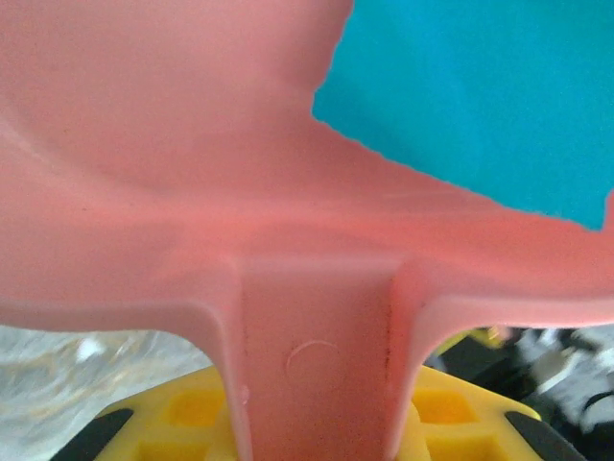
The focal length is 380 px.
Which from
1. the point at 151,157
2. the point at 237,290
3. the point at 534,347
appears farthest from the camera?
the point at 534,347

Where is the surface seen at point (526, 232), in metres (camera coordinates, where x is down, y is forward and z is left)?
(0.000, 0.064, -0.037)

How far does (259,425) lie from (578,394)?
350 mm

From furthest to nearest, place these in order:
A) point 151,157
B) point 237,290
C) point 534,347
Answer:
point 534,347 > point 151,157 > point 237,290

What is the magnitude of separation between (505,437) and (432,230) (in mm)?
35

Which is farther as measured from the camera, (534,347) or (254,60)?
(534,347)

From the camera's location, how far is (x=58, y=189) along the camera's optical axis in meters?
0.071

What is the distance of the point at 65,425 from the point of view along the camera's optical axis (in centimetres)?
29.4

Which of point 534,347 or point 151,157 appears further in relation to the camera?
point 534,347

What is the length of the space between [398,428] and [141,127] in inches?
2.83

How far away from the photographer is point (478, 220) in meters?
0.067

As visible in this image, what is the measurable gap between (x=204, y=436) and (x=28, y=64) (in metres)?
0.074

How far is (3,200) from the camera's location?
6.3cm

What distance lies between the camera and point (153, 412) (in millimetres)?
66

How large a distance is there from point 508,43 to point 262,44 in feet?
0.151

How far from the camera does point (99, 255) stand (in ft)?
0.189

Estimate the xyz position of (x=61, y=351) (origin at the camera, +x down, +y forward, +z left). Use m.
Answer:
(0.097, 0.299, 0.201)

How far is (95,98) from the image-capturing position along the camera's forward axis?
0.239ft

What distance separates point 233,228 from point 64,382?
32.0 centimetres

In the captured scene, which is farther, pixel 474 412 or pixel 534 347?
pixel 534 347

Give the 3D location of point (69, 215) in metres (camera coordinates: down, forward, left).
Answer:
(-0.003, 0.067, 0.043)

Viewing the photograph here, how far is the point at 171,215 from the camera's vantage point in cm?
6.9

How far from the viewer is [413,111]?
7.3 centimetres
